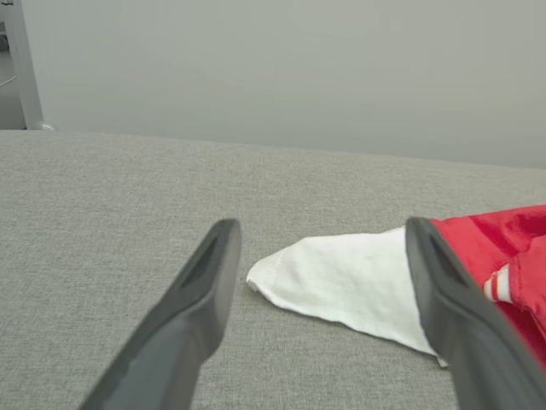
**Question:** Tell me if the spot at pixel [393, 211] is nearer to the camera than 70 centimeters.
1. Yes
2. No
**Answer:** 1

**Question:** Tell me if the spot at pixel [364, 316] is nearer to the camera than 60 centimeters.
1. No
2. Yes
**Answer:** 2

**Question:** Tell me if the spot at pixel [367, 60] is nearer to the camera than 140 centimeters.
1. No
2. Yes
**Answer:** 2

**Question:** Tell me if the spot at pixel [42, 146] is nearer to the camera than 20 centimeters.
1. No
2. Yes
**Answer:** 1

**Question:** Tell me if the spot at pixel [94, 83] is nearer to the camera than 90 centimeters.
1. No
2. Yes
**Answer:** 2

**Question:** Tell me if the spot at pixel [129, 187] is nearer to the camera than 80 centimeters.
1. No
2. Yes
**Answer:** 2

